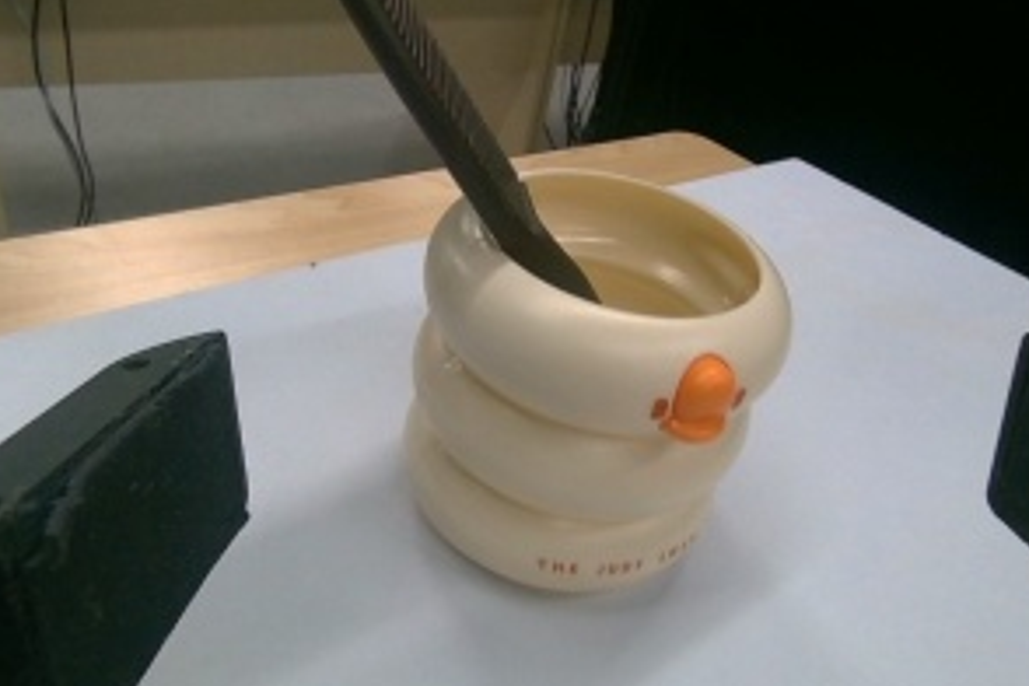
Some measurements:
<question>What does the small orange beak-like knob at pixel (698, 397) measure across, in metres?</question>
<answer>About 0.021 m.</answer>
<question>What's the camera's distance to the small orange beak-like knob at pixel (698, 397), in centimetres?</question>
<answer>About 17.7 cm.</answer>
